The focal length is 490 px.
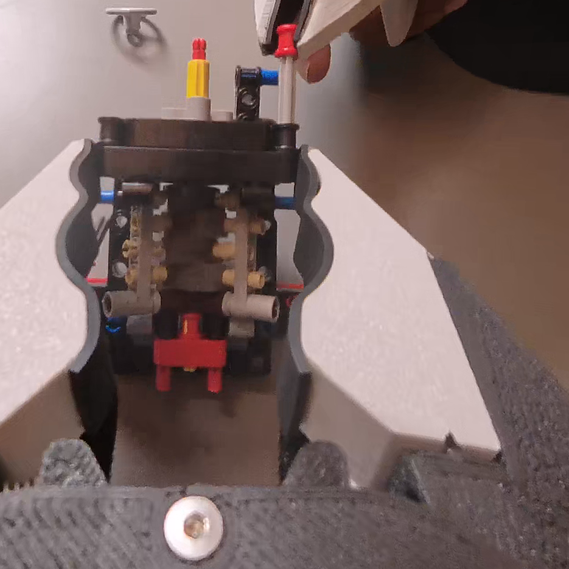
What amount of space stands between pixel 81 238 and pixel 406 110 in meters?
0.203

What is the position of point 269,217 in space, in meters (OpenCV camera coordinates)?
(-0.006, -0.022, 0.150)

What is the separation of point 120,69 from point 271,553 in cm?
20.7

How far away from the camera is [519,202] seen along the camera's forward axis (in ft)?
0.852

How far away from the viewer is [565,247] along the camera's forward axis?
26.1 cm

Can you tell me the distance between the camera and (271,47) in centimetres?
13.0

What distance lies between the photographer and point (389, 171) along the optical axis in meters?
0.238

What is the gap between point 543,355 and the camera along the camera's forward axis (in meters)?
0.240

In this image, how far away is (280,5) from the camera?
0.125 meters

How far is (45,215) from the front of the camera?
93mm

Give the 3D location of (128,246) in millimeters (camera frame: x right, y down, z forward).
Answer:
(-45, -12, 134)

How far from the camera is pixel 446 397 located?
0.250ft

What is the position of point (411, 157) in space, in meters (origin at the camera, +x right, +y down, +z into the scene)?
(0.059, -0.065, 0.245)

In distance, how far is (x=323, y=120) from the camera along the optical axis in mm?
233
